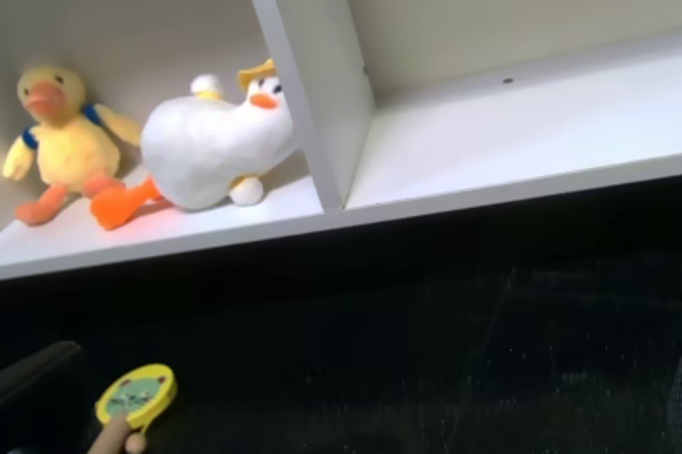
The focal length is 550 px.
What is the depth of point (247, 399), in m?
0.329
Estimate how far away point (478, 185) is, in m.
0.303
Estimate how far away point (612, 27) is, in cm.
43.5
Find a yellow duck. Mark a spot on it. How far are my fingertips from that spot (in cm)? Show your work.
Where the fingertips would meet: at (351, 358), depth: about 9.9 cm
Yellow duck: at (70, 138), depth: about 45.0 cm
Ahead = object depth - fingertip depth = 45.0 - 9.9 = 35.1 cm
Right of the fingertips: about -23.2 cm
Down from the fingertips: about -7.4 cm
Total distance = sqrt(ahead^2 + right^2 + down^2) = sqrt(35.1^2 + (-23.2)^2 + (-7.4)^2) = 42.7 cm
